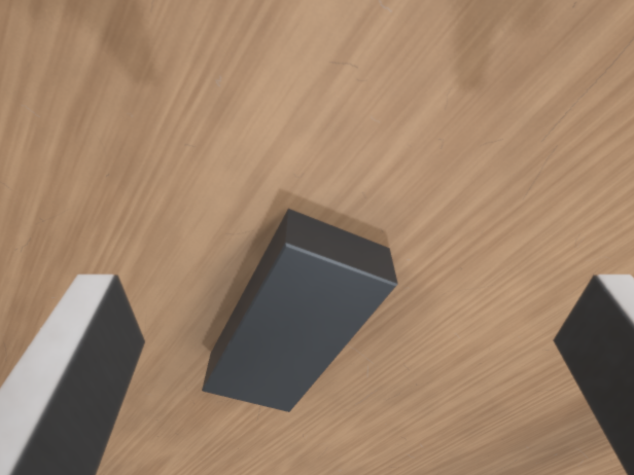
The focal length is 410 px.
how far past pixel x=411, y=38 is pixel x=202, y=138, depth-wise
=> 2.0 cm
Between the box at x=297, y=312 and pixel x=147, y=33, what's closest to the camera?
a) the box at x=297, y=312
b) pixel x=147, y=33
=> b) pixel x=147, y=33
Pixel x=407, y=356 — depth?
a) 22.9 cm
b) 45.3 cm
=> a) 22.9 cm
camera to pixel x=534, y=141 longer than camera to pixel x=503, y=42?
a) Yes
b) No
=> a) Yes
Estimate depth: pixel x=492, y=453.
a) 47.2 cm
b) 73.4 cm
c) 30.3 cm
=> c) 30.3 cm
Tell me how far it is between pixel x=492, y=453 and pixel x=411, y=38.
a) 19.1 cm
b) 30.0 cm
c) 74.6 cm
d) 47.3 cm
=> b) 30.0 cm
